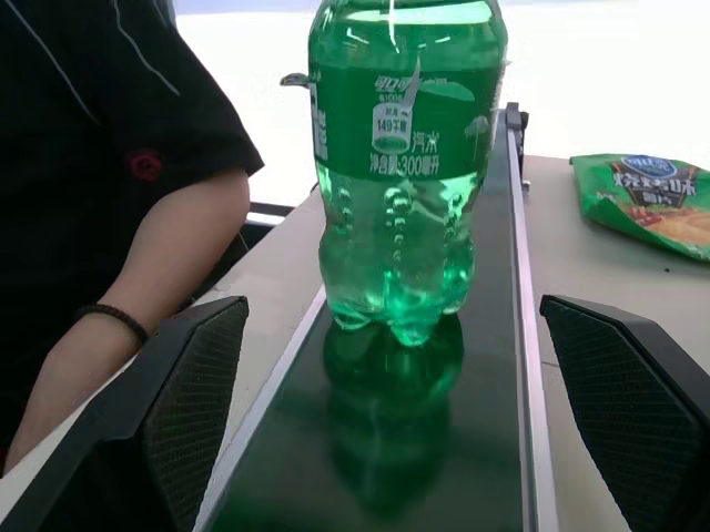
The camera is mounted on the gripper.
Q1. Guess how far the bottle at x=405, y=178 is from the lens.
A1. approximately 0.135 meters

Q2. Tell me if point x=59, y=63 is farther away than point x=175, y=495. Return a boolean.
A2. true

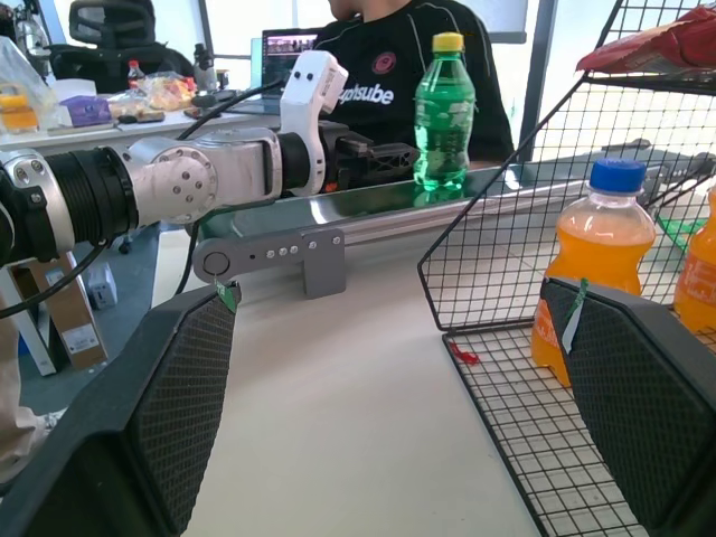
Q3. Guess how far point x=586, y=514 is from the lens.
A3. approximately 0.240 meters

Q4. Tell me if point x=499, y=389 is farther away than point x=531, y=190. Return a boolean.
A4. false

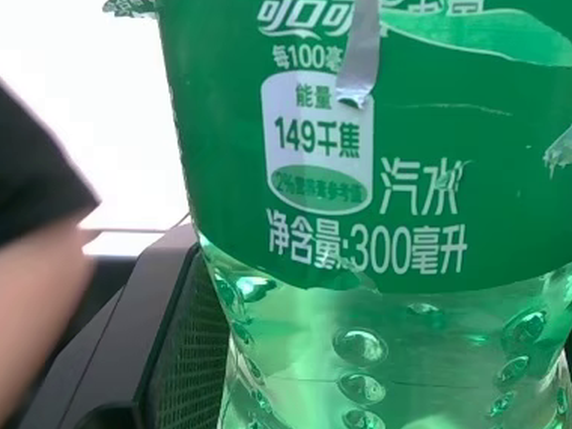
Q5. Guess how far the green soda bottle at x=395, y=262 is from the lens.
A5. approximately 0.061 meters

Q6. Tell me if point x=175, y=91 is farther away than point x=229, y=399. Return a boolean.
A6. false

